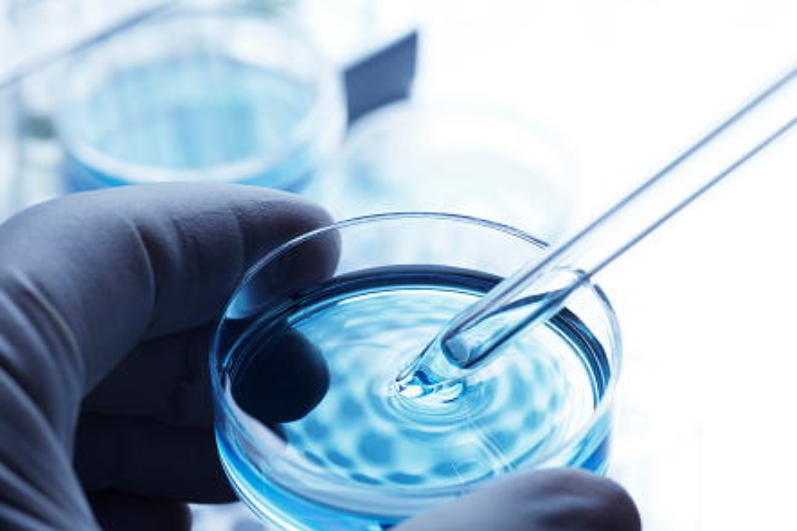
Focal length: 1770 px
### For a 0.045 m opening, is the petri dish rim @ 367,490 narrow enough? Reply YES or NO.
NO

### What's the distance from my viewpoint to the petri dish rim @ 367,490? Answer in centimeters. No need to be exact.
25

